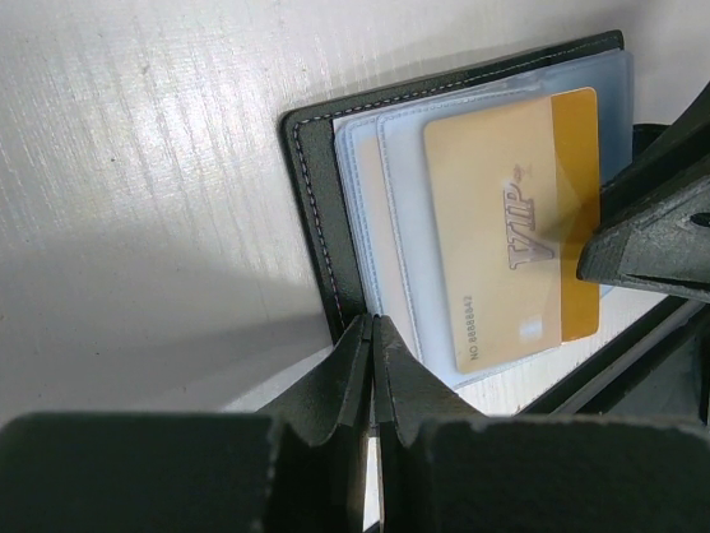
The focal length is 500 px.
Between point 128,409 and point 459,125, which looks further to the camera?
point 459,125

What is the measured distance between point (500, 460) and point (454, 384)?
0.471 ft

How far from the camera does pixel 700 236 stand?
0.14 meters

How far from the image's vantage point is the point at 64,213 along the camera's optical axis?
102mm

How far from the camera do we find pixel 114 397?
11.5 cm

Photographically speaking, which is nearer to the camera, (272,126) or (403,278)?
(272,126)

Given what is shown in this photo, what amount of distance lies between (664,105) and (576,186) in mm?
128

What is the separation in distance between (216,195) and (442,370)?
3.62 inches

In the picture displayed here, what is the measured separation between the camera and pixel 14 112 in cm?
9.5

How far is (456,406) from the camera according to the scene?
0.08 metres

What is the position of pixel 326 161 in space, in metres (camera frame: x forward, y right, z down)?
(0.130, -0.007, -0.027)

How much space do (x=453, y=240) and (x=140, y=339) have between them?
0.09 metres

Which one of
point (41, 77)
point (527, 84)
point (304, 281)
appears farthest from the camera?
point (527, 84)

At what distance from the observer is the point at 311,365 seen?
0.474ft

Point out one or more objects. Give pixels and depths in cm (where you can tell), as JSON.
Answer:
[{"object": "gold card", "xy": [506, 228], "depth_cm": 15.2}, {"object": "card holder", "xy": [314, 198], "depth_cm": 13.0}, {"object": "clear sleeves", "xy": [398, 209]}]

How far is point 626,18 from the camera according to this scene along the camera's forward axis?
20.3cm

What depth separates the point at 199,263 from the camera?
12.0cm

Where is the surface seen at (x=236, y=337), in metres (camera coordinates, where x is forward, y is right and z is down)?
(0.129, -0.030, 0.018)
